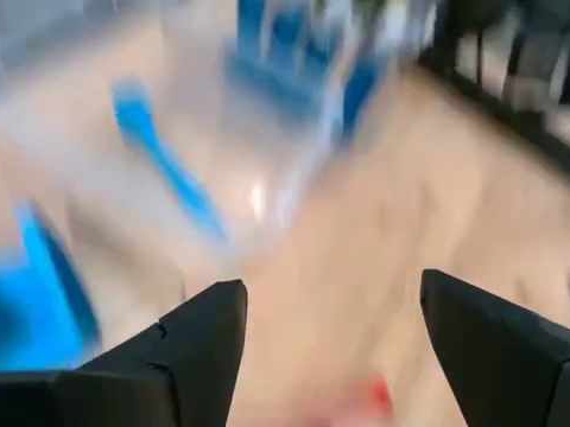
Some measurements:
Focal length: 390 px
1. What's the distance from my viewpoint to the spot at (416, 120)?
I'd estimate 59.1 centimetres.
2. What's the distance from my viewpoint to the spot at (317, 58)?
I'd estimate 42.9 centimetres.
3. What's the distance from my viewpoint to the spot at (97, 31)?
I'd estimate 50.6 centimetres.
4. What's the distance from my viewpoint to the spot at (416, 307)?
I'd estimate 43.4 centimetres.
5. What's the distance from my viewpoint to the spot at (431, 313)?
I'd estimate 9.7 centimetres.
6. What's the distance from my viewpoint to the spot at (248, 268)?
I'd estimate 40.7 centimetres.
